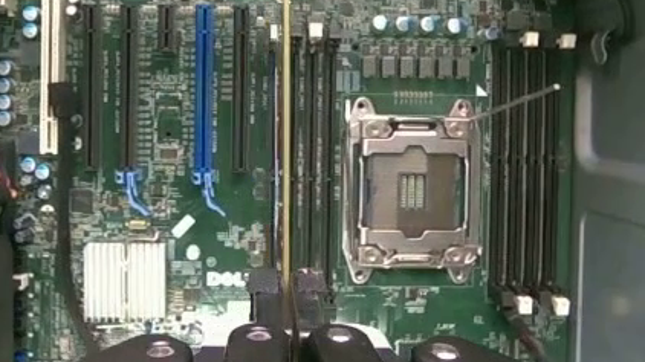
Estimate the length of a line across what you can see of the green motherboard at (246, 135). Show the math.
Actual span ≈ 30.9 cm
Edges: (17, 145), (571, 122)
Span in the image = sqrt((571 - 17)^2 + (145 - 122)^2) = 554 px
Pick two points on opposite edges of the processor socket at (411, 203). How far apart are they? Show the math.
Actual span ≈ 8.4 cm
Edges: (411, 116), (411, 268)
Span in the image = 268 - 116 = 152 px
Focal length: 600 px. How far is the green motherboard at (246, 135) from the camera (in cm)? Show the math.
Depth = focal length * actual span / span in the image = 600 * 30.9 / 554 = 33.5 cm
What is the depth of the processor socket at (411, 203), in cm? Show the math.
Depth = focal length * actual span / span in the image = 600 * 8.4 / 152 = 33.2 cm
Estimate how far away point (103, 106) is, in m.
0.33
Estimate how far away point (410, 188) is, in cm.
33.3
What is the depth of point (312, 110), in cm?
33.2
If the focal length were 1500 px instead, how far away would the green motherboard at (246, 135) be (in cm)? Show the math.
Depth = focal length * actual span / span in the image = 1500 * 30.9 / 554 = 83.7 cm
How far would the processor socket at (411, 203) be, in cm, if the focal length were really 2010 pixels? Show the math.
Depth = focal length * actual span / span in the image = 2010 * 8.4 / 152 = 111.1 cm
